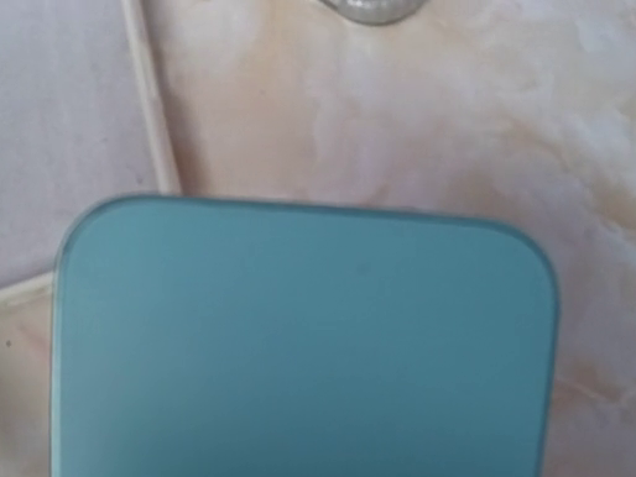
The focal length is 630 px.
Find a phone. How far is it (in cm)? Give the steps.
Pixel: (302, 409)
Endpoints: (51, 394), (550, 394)
Size in pixels = 550 - 51 = 499 px
True size ≈ 7.0 cm
Distance from the camera = focal length · true size / size in pixels = 630 · 7.0 / 499 = 8.8 cm
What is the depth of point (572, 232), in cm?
14.9
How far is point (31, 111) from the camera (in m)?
0.18
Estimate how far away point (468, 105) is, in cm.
16.0
